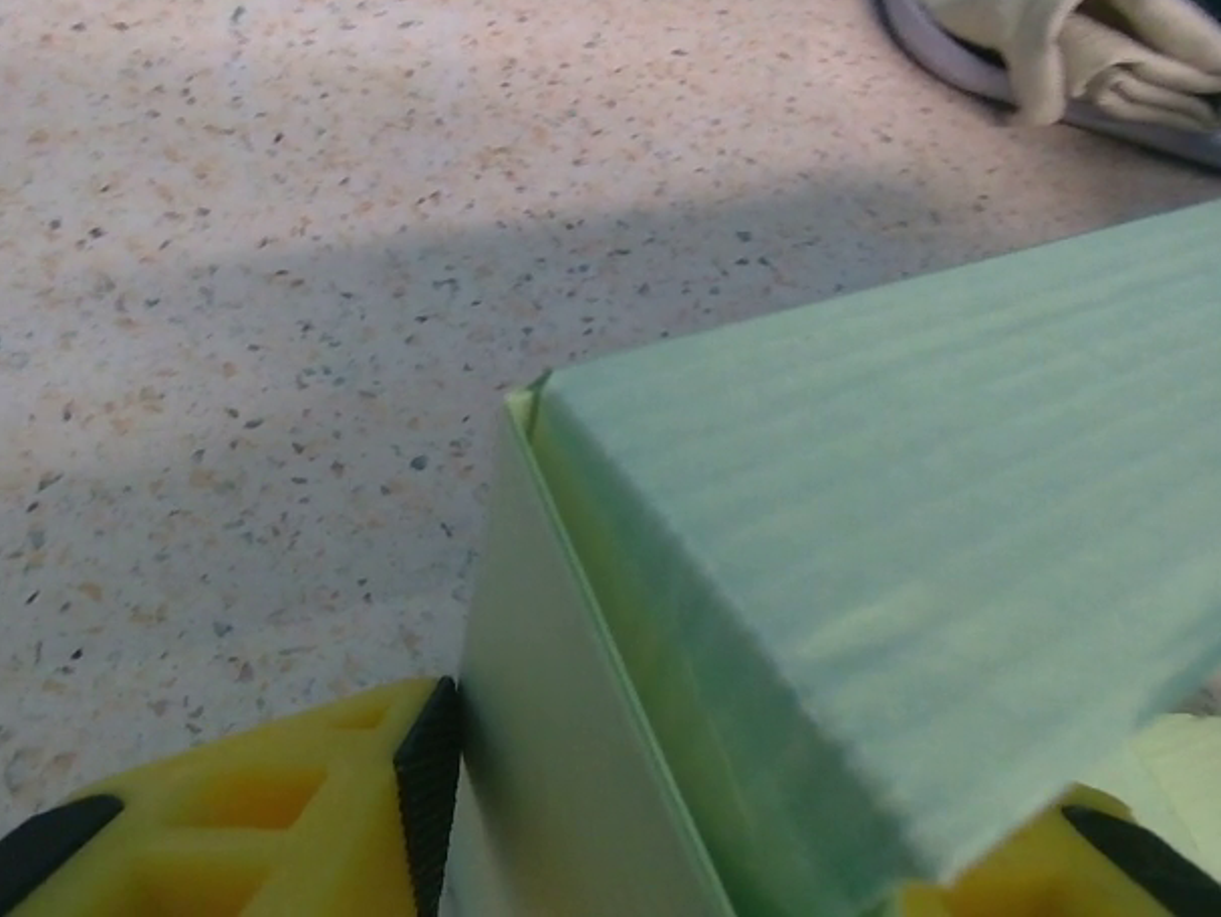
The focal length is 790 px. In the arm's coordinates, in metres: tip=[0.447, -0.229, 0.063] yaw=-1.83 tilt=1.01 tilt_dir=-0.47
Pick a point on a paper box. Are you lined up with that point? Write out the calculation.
Paper box: pixel (847, 569)
Where the gripper would land if it went straight down: (586, 720)
Error right in the picture ~ 0.006 m
Error up in the picture ~ 0.005 m
Picture right, in the arm's axes = (cos(yaw), sin(yaw)) = (cos(-1.83), sin(-1.83)) = (-0.256, -0.967)
Picture up, in the arm's axes = (-sin(yaw), cos(yaw)) = (0.967, -0.256)
Move = error right * picture right + error up * picture up = 0.006 * (-0.256, -0.967) + 0.005 * (0.967, -0.256) = (0.003, -0.007) m
New position = tip + move = (0.447, -0.229) + (0.003, -0.007) = (0.450, -0.236) m
Length of the move = sqrt(0.003**2 + (-0.007)**2) = 0.008 m
Lined up (within 0.02 m)? 0.008 < 0.02, so yes
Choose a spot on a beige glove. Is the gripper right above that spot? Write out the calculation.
Beige glove: pixel (1089, 25)
Where the gripper would land if it went straight down: (586, 720)
Error right in the picture ~ 0.161 m
Error up in the picture ~ 0.210 m
Picture right, in the arm's axes = (cos(yaw), sin(yaw)) = (cos(-1.83), sin(-1.83)) = (-0.256, -0.967)
Picture up, in the arm's axes = (-sin(yaw), cos(yaw)) = (0.967, -0.256)
Move = error right * picture right + error up * picture up = 0.161 * (-0.256, -0.967) + 0.210 * (0.967, -0.256) = (0.162, -0.209) m
New position = tip + move = (0.447, -0.229) + (0.162, -0.209) = (0.609, -0.438) m
Length of the move = sqrt(0.162**2 + (-0.209)**2) = 0.264 m
Lined up (within 0.02 m)? 0.264 >= 0.02, so no
